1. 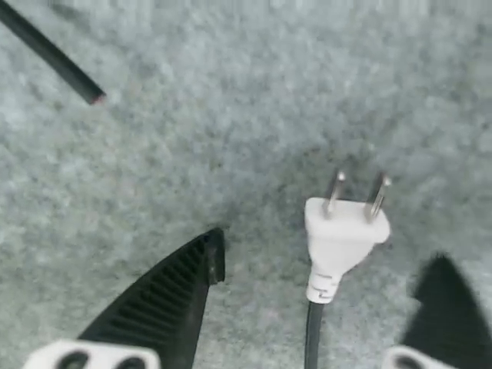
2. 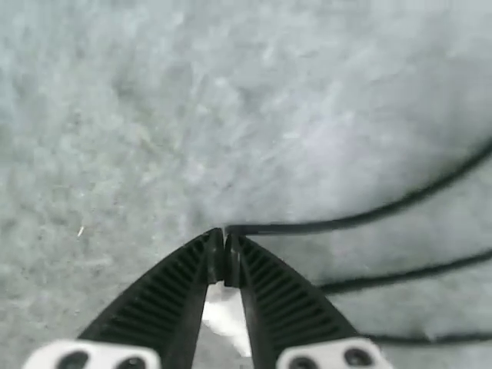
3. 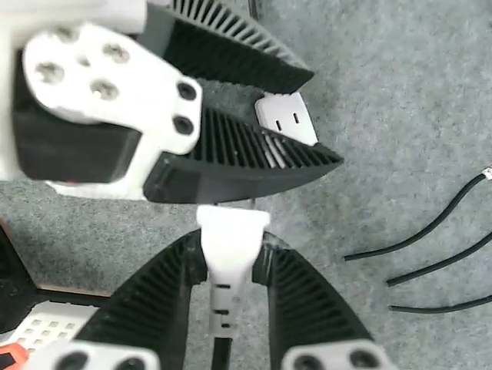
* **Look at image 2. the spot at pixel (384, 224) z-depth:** 134 millimeters.
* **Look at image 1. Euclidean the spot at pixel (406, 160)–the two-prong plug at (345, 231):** 30 millimeters.
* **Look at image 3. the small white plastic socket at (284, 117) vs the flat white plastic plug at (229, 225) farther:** The small white plastic socket.
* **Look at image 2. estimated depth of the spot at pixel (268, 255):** 111 millimeters.
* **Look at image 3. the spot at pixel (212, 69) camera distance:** 126 millimeters.
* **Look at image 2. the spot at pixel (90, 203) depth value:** 124 millimeters.
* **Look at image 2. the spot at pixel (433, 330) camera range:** 163 millimeters.
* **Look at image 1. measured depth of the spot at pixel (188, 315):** 93 millimeters.
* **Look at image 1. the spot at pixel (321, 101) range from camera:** 103 millimeters.
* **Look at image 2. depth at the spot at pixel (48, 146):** 114 millimeters.
